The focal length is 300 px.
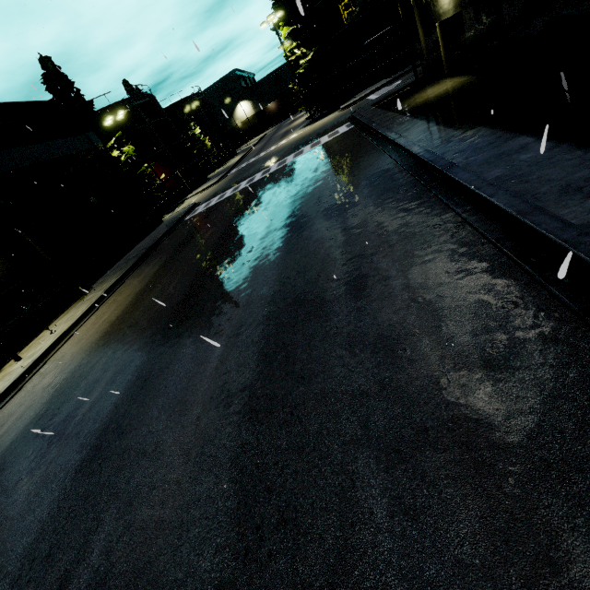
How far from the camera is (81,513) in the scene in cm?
445

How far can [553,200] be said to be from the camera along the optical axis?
4355 mm

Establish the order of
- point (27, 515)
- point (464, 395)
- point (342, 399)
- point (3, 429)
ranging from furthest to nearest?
point (3, 429)
point (27, 515)
point (342, 399)
point (464, 395)

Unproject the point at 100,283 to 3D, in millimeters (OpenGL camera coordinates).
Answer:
(-11810, 701, -17953)

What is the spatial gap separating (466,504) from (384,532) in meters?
0.73

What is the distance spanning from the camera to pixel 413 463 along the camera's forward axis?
285 centimetres

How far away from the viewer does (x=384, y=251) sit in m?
6.00

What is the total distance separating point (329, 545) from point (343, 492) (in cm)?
44

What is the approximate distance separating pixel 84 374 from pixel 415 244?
31.4ft

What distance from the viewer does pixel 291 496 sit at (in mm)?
3160

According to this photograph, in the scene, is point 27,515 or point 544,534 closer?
point 544,534

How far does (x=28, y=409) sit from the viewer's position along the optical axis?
8.64m

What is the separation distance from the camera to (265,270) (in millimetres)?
8172

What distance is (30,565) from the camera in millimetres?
4137

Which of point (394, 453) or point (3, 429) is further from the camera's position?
point (3, 429)

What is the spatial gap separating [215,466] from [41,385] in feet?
30.4

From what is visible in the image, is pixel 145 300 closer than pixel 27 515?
No

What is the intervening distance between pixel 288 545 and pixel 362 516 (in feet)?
2.58

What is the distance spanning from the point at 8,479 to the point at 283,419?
6.59 m

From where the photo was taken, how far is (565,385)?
2.74 meters

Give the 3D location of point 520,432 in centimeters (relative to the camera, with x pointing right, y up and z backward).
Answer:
(201, -123, -264)

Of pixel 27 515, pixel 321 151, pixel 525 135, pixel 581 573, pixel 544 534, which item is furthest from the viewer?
pixel 321 151

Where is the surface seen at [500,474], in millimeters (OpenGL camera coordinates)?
(1727, -1510, -2484)
